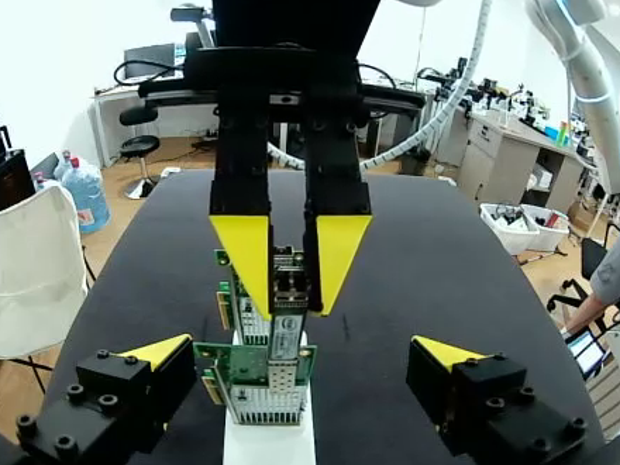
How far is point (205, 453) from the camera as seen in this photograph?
7.79 inches

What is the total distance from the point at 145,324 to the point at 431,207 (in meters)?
0.542

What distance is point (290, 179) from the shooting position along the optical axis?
2.028ft

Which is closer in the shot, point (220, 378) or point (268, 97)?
point (268, 97)

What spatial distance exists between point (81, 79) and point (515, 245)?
362.1 centimetres

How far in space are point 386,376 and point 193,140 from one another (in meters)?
3.163

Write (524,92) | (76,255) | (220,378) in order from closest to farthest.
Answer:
(220,378), (76,255), (524,92)

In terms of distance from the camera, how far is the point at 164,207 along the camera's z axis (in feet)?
1.641

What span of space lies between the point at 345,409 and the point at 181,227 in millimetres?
370

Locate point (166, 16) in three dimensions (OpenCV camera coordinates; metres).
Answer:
(-1.420, -2.192, 2.140)

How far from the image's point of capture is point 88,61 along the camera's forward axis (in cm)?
174.6

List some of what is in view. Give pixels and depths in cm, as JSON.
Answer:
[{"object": "network card", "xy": [254, 364], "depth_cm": 15.4}]

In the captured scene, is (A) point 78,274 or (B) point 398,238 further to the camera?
(A) point 78,274

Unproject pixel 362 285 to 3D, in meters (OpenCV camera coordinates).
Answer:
(0.071, 0.070, 0.387)

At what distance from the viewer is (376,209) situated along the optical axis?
54.7 centimetres

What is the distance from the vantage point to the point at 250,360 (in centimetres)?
15.1

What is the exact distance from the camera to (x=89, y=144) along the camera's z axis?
2.079 meters

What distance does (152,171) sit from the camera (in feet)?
7.638
